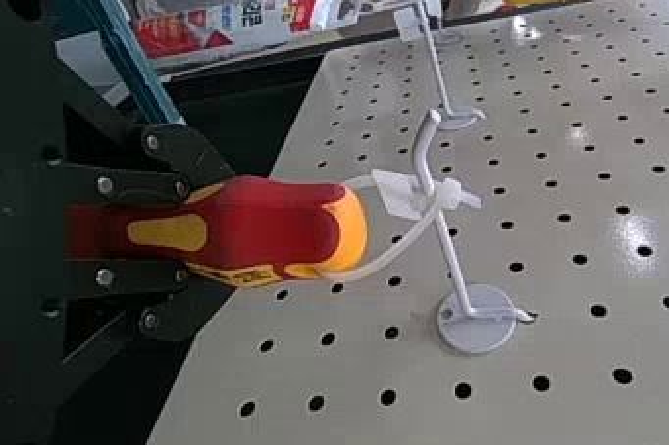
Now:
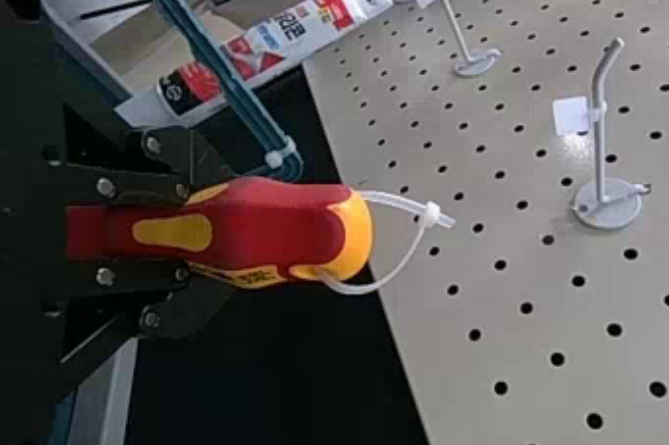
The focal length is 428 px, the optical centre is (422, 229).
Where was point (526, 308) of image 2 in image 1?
[316, 404]
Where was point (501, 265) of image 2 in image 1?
[329, 339]
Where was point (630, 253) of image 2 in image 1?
[465, 389]
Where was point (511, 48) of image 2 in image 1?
[497, 115]
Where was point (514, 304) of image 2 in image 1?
[305, 395]
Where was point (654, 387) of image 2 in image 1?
out of view
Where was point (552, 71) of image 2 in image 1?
[520, 151]
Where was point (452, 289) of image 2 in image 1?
[269, 344]
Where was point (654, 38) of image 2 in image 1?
[644, 153]
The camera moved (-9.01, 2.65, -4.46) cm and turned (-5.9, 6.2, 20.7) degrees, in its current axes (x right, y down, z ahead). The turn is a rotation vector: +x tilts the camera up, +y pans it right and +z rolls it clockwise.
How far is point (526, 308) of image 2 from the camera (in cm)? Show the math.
In image 1: (316, 404)
Lens distortion: small
Without the rotation = (316, 404) rotated by (5.9, -6.2, -20.7) degrees = (333, 392)
Parallax in x = 333 - 526 = -193 px
Pixels from centre = 333 - 422 = -89 px
Depth = (focal length * move right - pixels from centre * move ahead) / parallax = (428 * (-9.01) - (-89) * (-4.46)) / (-193) = (-3856.28 - 396.94) / (-193) = -4253.22 / (-193) = 22.0 cm
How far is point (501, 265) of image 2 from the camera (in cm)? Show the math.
In image 1: (329, 339)
Lens distortion: small
Without the rotation = (329, 339) rotated by (5.9, -6.2, -20.7) degrees = (321, 330)
Parallax in x = 321 - 501 = -180 px
Pixels from centre = 321 - 422 = -101 px
Depth = (focal length * move right - pixels from centre * move ahead) / parallax = (428 * (-9.01) - (-101) * (-4.46)) / (-180) = (-3856.28 - 450.46) / (-180) = -4306.74 / (-180) = 23.9 cm
